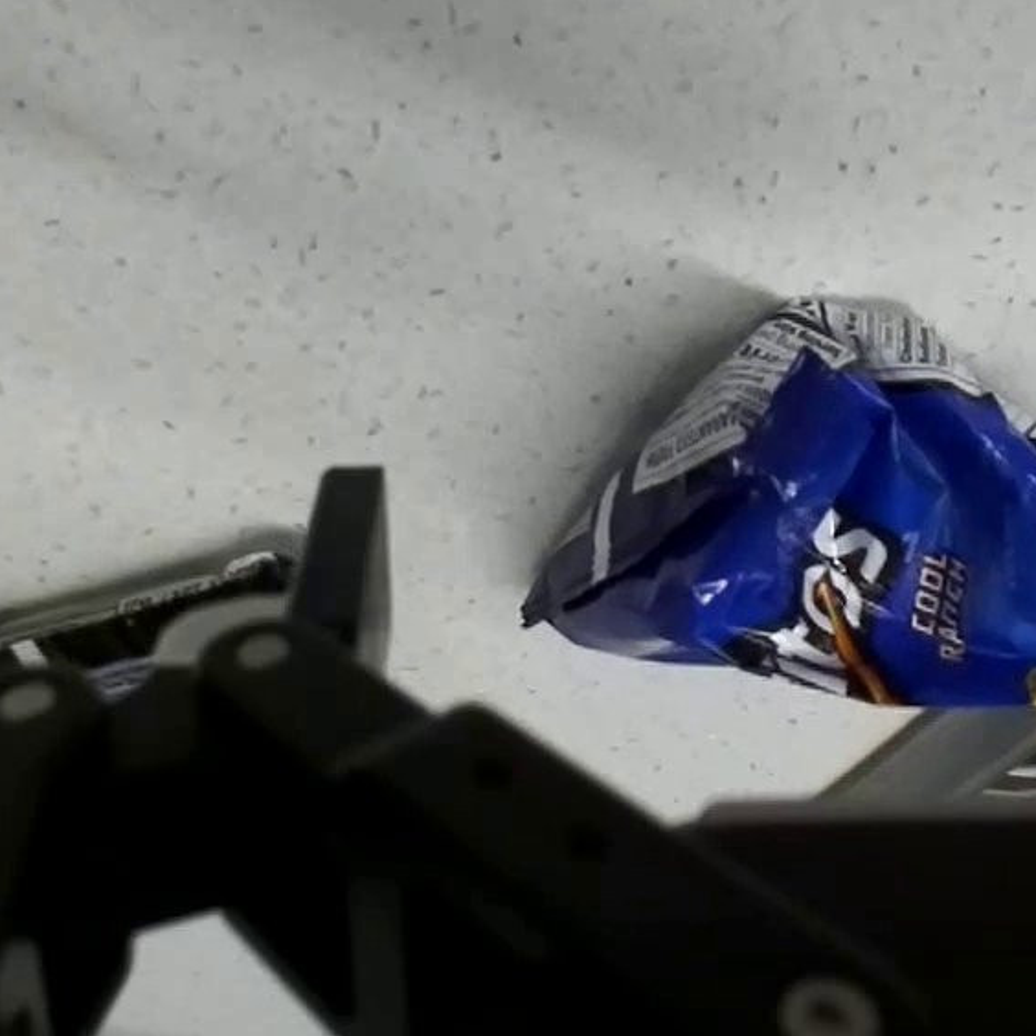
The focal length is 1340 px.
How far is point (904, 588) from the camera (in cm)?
27.7
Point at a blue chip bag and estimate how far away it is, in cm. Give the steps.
Location: (838, 539)
Endpoints: (830, 689), (901, 307)
Size in pixels = sqrt((901 - 830)^2 + (689 - 307)^2) = 389 px
Actual size: about 7.8 cm
Distance from the camera = focal length * actual size / size in pixels = 1340 * 7.8 / 389 = 26.9 cm
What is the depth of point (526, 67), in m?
0.243
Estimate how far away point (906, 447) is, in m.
0.266
